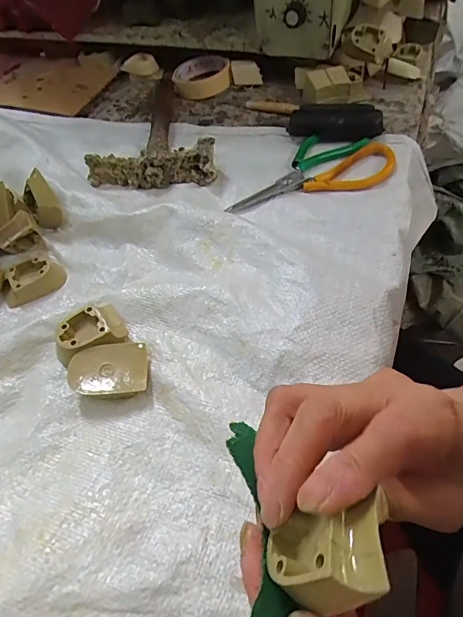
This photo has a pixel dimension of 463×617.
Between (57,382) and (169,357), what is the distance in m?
0.090

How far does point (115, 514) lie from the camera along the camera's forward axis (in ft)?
0.874

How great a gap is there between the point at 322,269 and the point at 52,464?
258 millimetres

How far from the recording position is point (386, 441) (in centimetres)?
14.7

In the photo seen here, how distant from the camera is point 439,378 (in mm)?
1134

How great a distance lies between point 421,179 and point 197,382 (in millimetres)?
370

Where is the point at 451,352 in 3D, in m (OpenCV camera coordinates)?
(0.586, 0.116, 1.128)

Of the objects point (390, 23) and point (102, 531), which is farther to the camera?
point (390, 23)

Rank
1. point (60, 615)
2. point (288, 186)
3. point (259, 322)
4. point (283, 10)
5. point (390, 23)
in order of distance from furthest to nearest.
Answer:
point (390, 23) → point (283, 10) → point (288, 186) → point (259, 322) → point (60, 615)

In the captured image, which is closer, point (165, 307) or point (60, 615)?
point (60, 615)

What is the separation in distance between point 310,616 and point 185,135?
1.692 feet

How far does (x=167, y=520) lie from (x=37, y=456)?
105 mm

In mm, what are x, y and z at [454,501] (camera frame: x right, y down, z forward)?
(92, 80, 174)

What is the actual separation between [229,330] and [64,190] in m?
0.256

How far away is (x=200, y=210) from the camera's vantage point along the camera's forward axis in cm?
40.9

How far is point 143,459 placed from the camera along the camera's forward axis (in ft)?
0.958

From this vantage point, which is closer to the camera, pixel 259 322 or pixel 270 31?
pixel 259 322

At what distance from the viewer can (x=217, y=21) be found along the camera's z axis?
0.624 m

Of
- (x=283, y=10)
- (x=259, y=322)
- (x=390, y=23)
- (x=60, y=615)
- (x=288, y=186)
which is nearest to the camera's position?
(x=60, y=615)

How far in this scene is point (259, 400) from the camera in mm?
309

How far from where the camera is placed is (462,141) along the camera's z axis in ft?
2.662

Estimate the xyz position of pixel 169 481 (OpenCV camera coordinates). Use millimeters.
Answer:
(-41, 116, 283)

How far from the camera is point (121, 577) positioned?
0.245m
